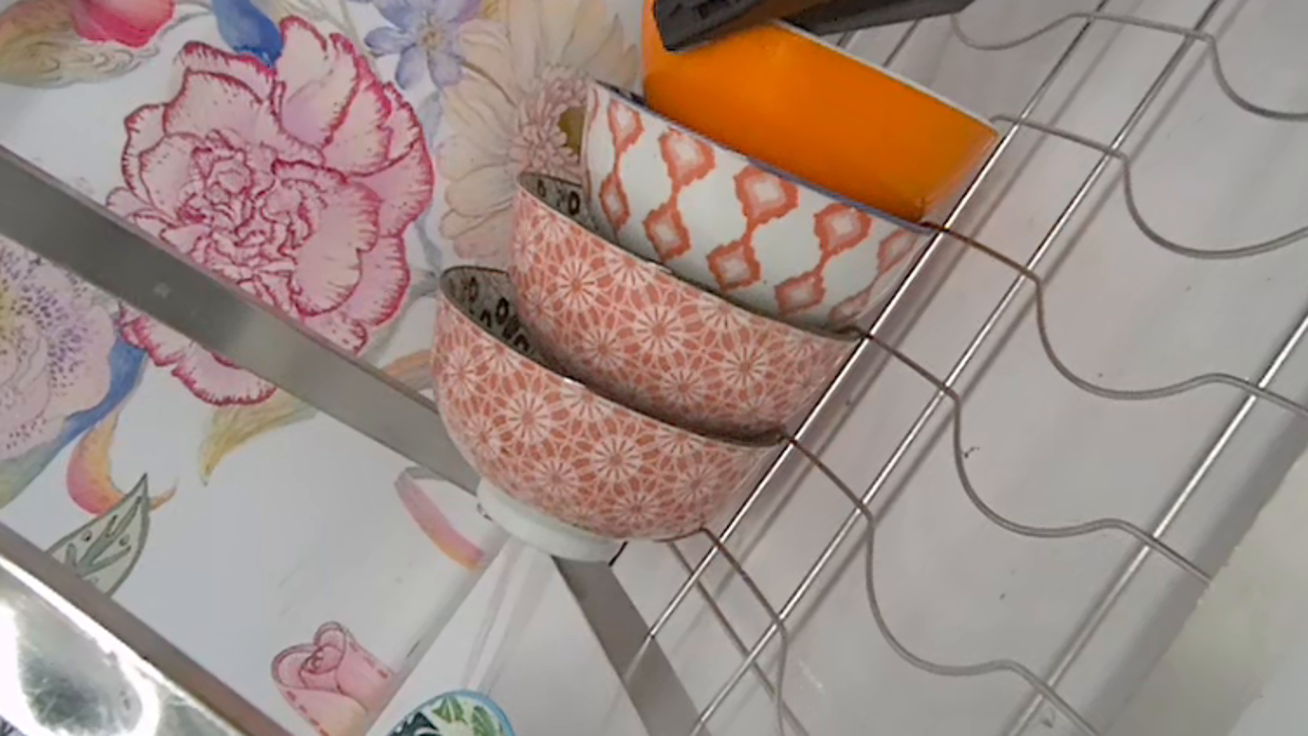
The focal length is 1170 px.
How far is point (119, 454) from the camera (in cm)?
51.4
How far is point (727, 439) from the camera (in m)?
0.328
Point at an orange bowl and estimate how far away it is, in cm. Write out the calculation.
Location: (813, 134)
Opposite edges: (644, 37), (971, 180)
Apparent size = √((971 − 644)² + (180 − 37)²) = 357 px
Actual size ≈ 9.7 cm
Distance from the camera = focal length × actual size ÷ apparent size = 1170 × 9.7 ÷ 357 = 31.8 cm
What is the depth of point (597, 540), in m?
0.349
